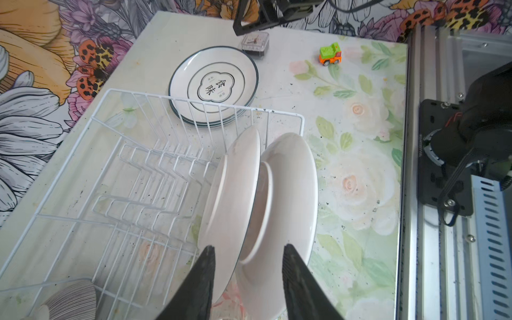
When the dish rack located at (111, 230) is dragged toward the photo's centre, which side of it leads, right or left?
Right
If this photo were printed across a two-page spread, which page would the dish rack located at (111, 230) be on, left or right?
Left
